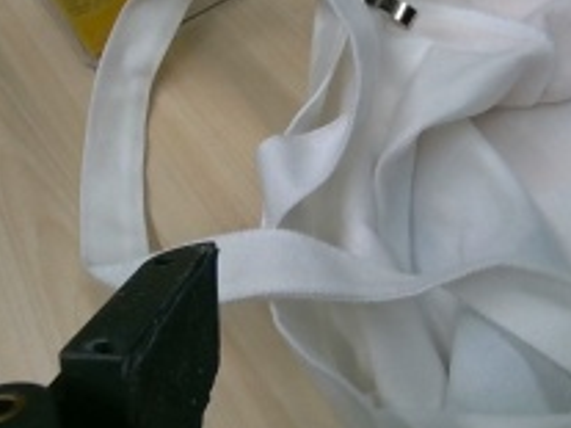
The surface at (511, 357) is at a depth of 0.17 meters.
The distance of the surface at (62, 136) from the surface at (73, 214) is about 0.04 meters.
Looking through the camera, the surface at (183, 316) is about 0.08 meters away.
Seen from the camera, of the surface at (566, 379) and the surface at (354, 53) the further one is the surface at (354, 53).
